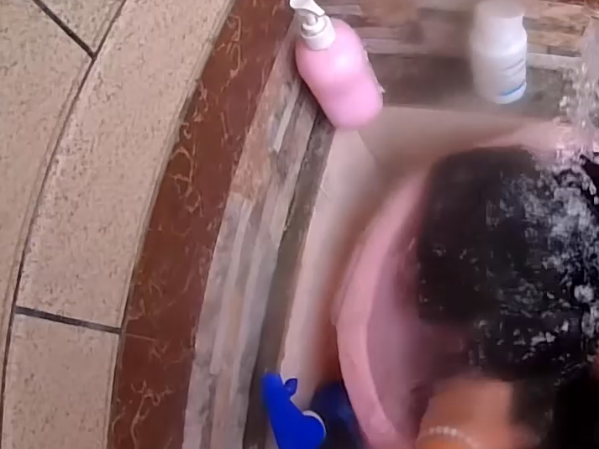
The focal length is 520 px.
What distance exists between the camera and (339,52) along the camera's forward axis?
47.6 centimetres

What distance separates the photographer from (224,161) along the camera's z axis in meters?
0.46

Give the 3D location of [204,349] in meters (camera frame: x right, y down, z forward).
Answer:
(-0.090, 0.107, 0.457)

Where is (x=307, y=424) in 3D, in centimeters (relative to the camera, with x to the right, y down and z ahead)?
(0.0, 18.2, 45.7)

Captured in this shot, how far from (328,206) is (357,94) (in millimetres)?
133

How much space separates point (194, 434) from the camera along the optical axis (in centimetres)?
43.8

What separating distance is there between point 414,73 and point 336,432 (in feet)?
1.47

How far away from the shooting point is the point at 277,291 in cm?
55.4

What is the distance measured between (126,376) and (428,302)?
0.28 meters

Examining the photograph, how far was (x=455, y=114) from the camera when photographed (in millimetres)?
575

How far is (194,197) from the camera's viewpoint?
1.387 ft

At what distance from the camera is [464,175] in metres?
0.48

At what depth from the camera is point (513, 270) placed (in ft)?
1.48

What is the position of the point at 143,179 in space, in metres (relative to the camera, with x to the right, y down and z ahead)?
(-0.116, -0.034, 0.368)

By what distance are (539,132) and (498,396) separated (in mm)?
282

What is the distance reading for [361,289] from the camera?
516mm

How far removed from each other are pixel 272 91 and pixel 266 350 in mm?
260
